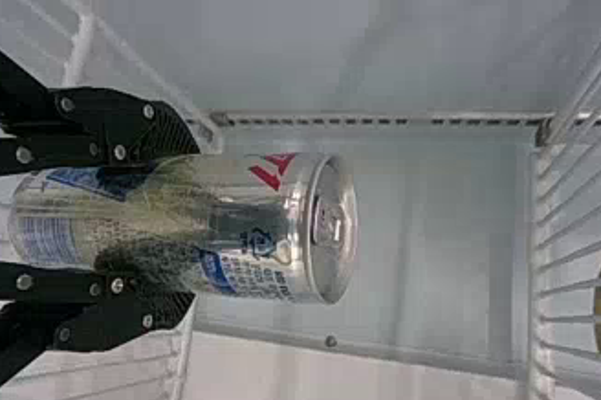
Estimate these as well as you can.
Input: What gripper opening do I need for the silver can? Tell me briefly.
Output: I'd put it at 1.9 in.
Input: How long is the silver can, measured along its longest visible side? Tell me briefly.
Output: 5.5 in.
